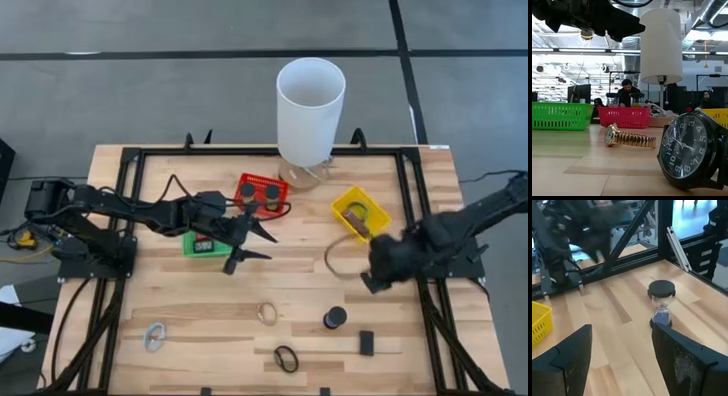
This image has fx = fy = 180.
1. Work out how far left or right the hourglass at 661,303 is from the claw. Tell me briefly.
Measured left/right from the fingertips, the hourglass at 661,303 sits 0.09 m to the right.
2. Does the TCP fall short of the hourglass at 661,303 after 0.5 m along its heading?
no
